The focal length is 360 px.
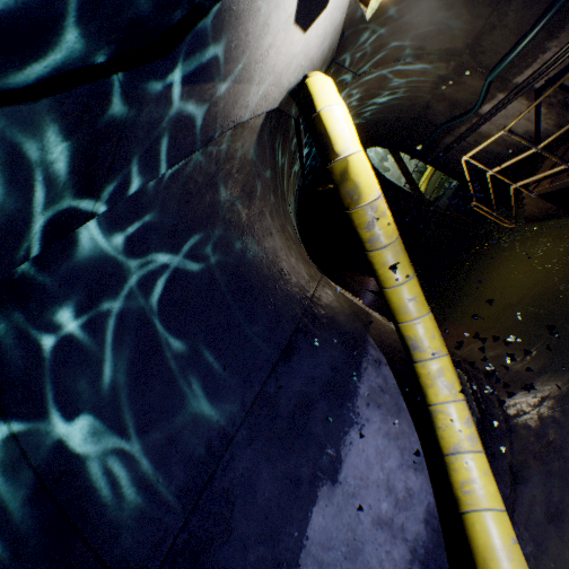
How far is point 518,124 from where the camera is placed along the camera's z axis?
7.16 m

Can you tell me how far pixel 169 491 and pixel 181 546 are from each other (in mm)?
374

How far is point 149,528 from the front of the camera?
265 cm

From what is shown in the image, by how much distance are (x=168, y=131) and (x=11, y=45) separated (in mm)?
1145

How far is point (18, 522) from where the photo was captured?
81.9 inches

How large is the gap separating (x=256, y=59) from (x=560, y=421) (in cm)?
485

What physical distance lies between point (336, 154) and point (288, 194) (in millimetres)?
3114

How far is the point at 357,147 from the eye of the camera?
3.57 m

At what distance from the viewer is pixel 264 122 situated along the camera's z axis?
412cm

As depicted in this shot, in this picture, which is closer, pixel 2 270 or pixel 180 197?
pixel 2 270

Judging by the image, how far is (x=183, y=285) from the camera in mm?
3269

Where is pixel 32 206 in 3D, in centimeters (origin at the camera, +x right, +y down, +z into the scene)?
(-120, -37, 164)

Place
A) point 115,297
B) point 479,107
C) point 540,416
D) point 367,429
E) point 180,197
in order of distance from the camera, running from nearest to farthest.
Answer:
1. point 115,297
2. point 180,197
3. point 367,429
4. point 540,416
5. point 479,107

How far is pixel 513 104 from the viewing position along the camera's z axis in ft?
22.0

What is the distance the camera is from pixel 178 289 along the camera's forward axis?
127 inches

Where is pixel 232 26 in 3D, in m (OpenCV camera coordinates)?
(-0.35, -1.68, 2.27)

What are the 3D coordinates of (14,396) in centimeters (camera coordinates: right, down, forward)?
(-160, 66, 208)

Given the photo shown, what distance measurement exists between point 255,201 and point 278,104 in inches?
43.3

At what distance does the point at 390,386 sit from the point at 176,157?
3446 millimetres

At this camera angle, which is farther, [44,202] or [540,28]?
[540,28]

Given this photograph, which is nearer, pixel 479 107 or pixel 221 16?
pixel 221 16

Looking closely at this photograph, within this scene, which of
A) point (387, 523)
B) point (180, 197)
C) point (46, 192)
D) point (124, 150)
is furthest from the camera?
point (387, 523)

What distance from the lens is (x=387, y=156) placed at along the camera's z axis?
19.9 metres
